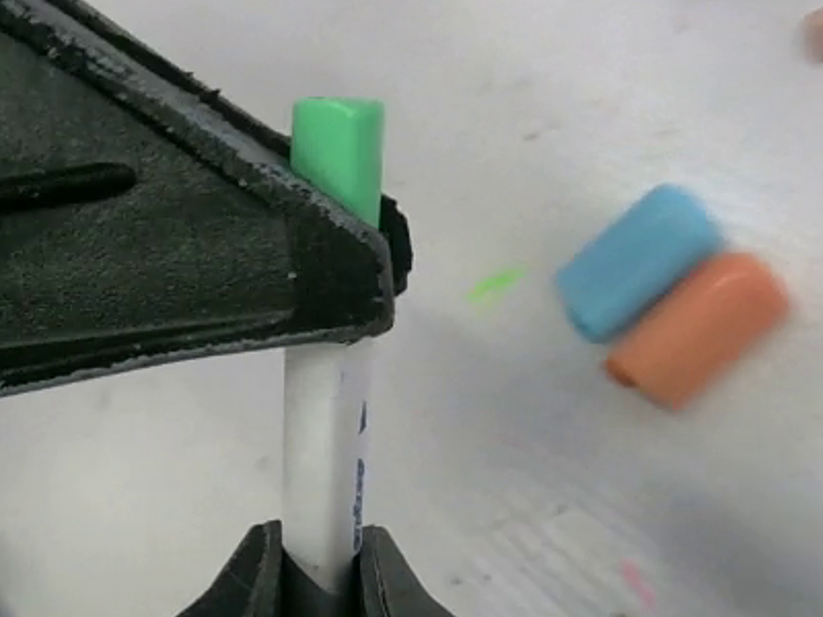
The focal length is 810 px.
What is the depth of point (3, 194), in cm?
9.4
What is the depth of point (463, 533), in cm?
24.7
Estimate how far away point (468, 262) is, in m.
0.257
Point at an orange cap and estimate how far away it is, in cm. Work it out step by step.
Location: (729, 301)
Opposite edges: (635, 386), (767, 269)
Size in the image = sqrt((767 - 635)**2 + (386 - 269)**2) = 176 px
Physical size ~ 4.0 cm
Distance = focal length * physical size / size in the image = 810 * 4.0 / 176 = 18.4 cm
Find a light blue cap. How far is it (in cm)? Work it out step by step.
Location: (665, 233)
Opposite edges: (570, 317), (701, 206)
Size in the image = sqrt((701 - 570)**2 + (317 - 206)**2) = 172 px
Physical size ~ 4.2 cm
Distance = focal length * physical size / size in the image = 810 * 4.2 / 172 = 19.8 cm
